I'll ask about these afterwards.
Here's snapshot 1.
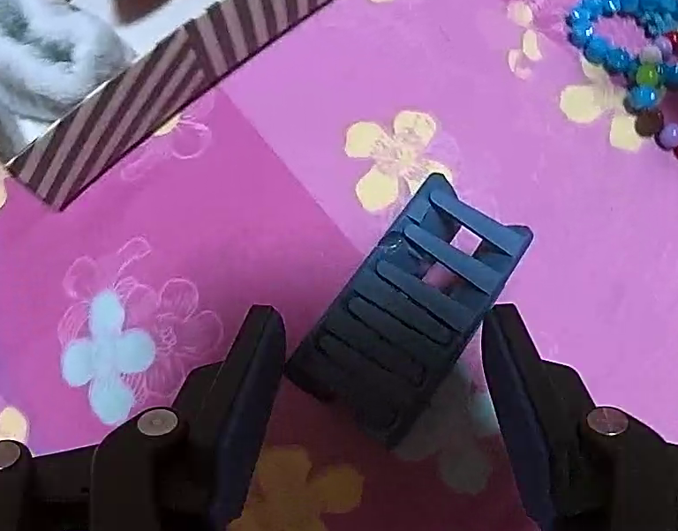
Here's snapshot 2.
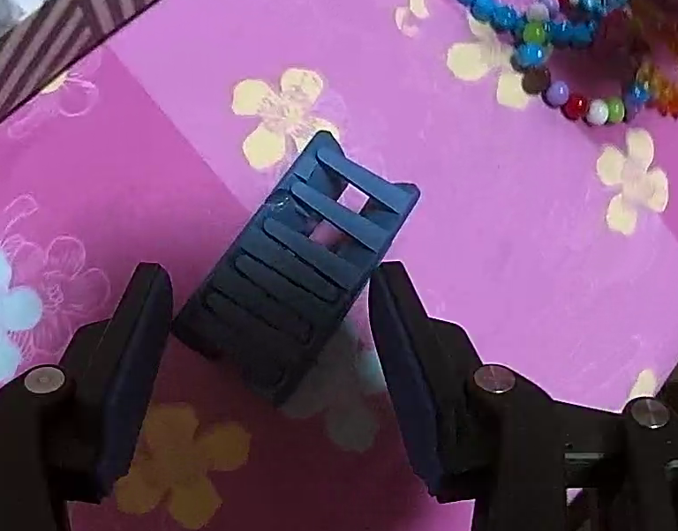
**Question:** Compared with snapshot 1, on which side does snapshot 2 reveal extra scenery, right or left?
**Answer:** right

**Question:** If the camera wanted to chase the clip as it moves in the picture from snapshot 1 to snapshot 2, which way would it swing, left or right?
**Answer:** left

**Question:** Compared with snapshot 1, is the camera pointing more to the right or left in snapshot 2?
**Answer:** right

